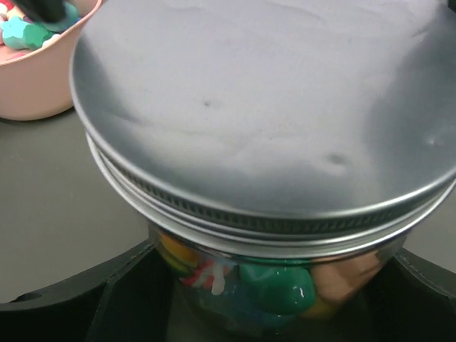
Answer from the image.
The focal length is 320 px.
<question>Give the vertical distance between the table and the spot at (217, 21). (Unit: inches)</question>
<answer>3.1</answer>
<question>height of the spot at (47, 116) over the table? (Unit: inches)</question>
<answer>0.0</answer>
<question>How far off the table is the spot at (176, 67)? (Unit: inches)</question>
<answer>3.1</answer>
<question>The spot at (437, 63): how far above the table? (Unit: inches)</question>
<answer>3.0</answer>
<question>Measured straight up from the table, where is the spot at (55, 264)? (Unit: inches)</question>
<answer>0.0</answer>
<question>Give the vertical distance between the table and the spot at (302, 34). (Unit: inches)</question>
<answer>3.1</answer>
